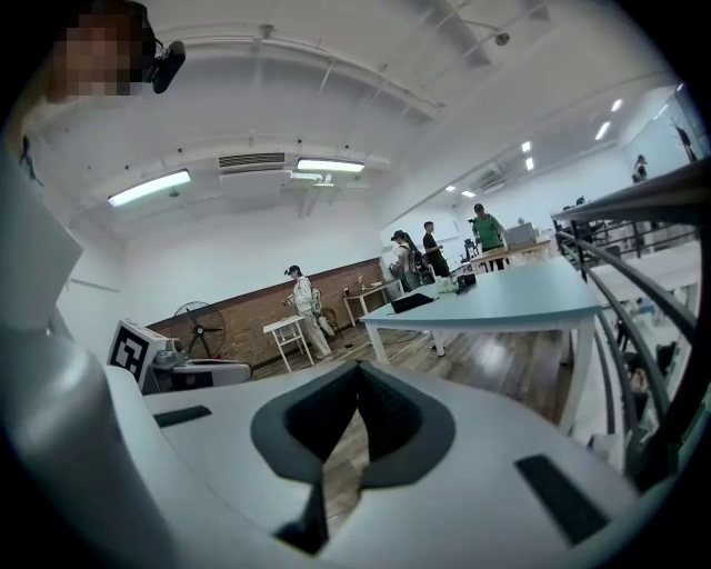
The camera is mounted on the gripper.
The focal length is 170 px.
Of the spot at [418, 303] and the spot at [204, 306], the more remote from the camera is the spot at [204, 306].
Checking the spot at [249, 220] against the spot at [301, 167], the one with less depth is the spot at [301, 167].
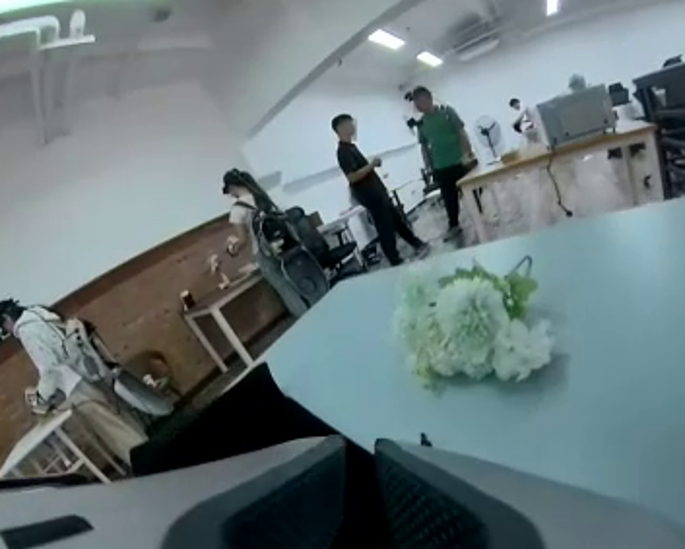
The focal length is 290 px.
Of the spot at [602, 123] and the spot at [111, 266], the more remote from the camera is the spot at [111, 266].
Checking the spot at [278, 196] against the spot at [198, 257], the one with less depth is the spot at [198, 257].
